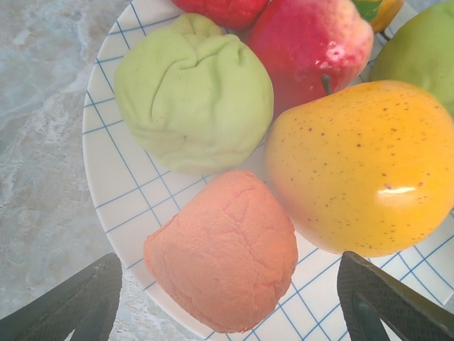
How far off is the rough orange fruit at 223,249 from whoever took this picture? about 9.0 cm
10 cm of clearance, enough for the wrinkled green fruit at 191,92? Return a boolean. true
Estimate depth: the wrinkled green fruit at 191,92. about 9.9 cm
